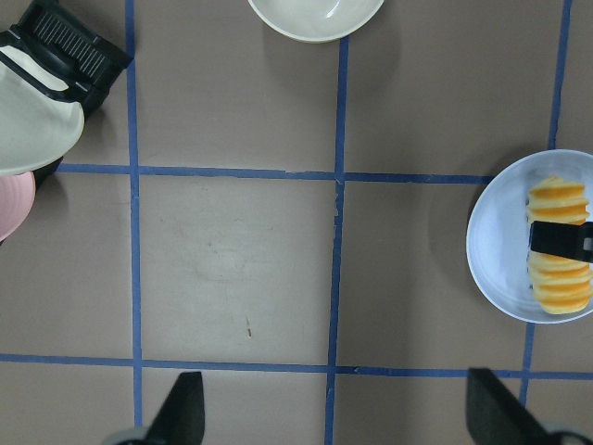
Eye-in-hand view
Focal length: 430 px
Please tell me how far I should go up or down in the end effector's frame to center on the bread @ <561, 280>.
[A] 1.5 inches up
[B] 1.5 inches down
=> B
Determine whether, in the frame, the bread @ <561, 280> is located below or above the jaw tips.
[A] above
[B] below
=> A
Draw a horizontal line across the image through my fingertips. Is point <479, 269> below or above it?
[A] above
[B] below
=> A
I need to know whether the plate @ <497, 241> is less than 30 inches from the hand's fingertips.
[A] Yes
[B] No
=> A
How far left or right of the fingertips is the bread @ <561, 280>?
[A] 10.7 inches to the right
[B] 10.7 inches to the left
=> A
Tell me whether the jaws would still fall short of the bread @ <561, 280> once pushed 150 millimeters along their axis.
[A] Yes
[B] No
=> A
